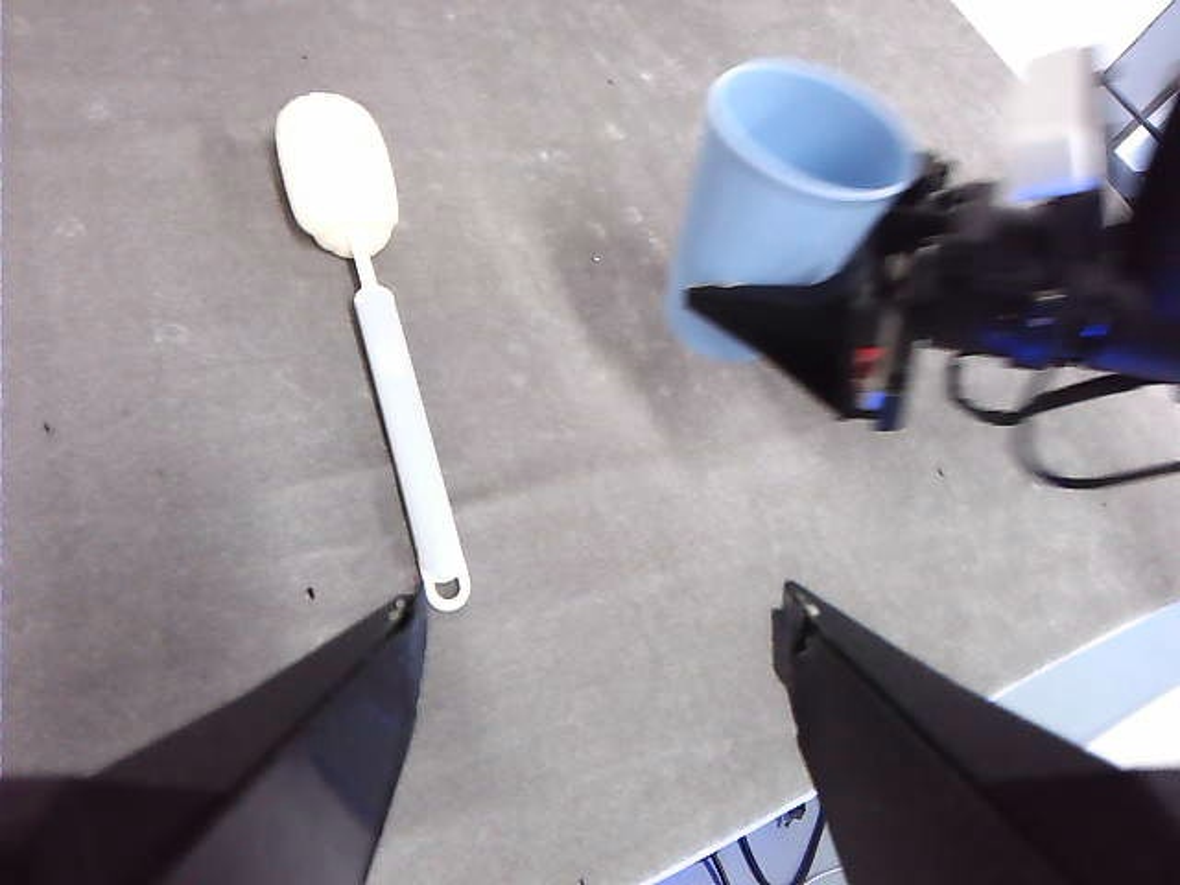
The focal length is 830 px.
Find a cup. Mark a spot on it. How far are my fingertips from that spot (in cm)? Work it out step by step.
Where the fingertips would meet: at (602, 612), depth ≈ 13.3 cm
Cup: at (804, 157), depth ≈ 39.4 cm
Forward = object depth - fingertip depth = 39.4 - 13.3 = 26.1 cm
Right of the fingertips ≈ 9.5 cm
Down from the fingertips ≈ -16.1 cm
Straight-line distance = √(forward² + right² + down²) = √(26.1² + 9.5² + (-16.1)²) = 32.1 cm
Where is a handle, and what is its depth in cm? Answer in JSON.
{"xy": [402, 413], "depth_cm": 38.1}
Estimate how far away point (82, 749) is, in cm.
28.2
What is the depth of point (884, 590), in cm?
46.3
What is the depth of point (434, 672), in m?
0.342
